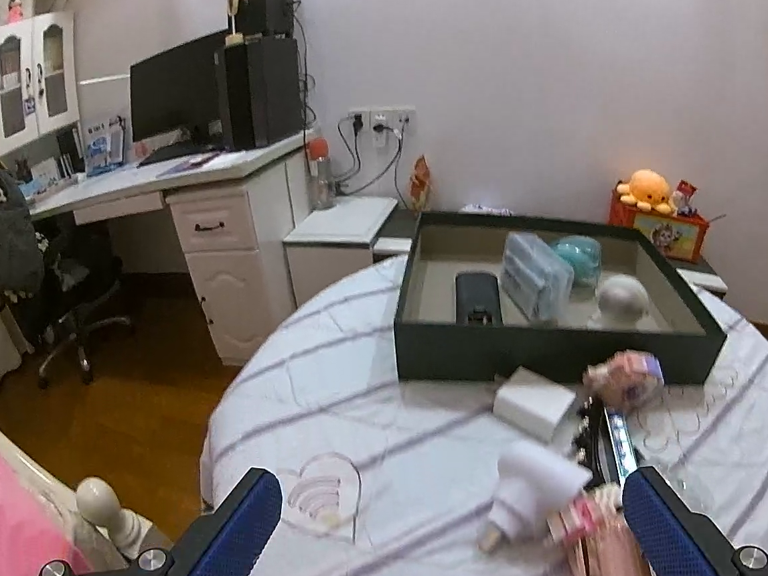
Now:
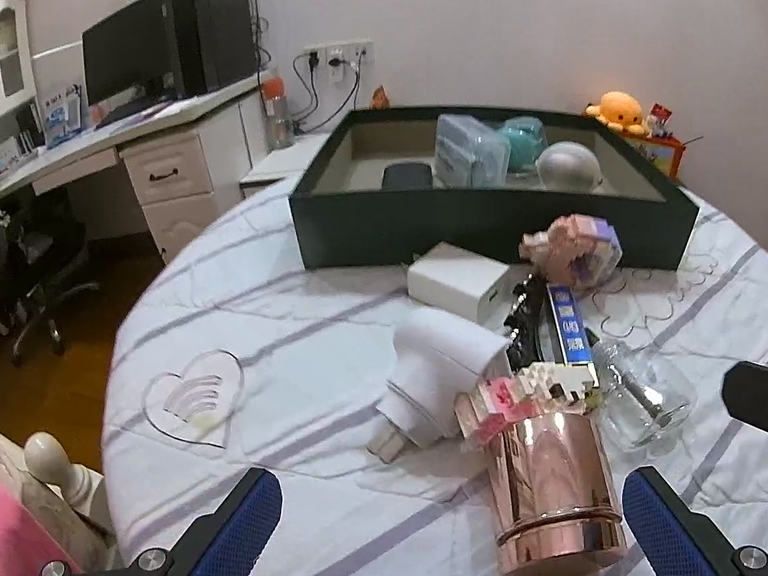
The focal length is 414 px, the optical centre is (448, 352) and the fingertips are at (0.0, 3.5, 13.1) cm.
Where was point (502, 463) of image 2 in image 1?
[581, 558]
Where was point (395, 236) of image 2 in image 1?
[481, 361]
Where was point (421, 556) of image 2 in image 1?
out of view
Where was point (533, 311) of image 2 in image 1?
[593, 429]
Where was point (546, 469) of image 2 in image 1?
[611, 563]
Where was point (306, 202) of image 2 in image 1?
[410, 328]
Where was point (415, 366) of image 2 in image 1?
[518, 487]
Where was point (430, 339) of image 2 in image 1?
[532, 470]
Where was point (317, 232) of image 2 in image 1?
[415, 352]
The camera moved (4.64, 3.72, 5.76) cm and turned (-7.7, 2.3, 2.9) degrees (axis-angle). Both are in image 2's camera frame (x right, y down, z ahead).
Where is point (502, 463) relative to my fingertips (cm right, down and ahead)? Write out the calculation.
In image 1: (581, 558)
Lens distortion: too large to triangulate
Depth by eye ≈ 14.1 cm
Right of the camera = (x - centre x) × depth / focal length = (502 - 448) × 14.1 / 414 = 1.8 cm
Down from the camera = (y - centre y) × depth / focal length = (463 - 352) × 14.1 / 414 = 3.8 cm
From the fingertips = (right, down, depth) - fingertips = (1.8, 3.8, 14.1) - (0.0, 3.5, 13.1) = (1.8, 0.3, 1.0) cm
Between the fingers? maybe
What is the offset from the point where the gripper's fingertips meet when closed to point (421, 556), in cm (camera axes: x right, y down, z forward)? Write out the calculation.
In image 1: out of view, so can't triangulate
Depth by eye ≈ 14.2 cm
Right of the camera ≈ -1.0 cm
Down from the camera ≈ 7.7 cm
From the fingertips = (right, down, depth) - fingertips = (-1.0, 7.7, 14.2) - (0.0, 3.5, 13.1) = (-1.0, 4.2, 1.1) cm
Between the fingers? no
